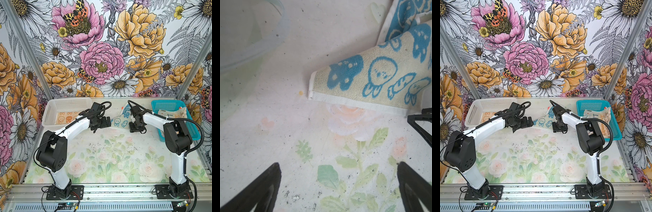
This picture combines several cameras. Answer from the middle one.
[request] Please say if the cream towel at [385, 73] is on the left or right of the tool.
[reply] Right.
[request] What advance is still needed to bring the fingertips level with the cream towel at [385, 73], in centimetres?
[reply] 13.5cm.
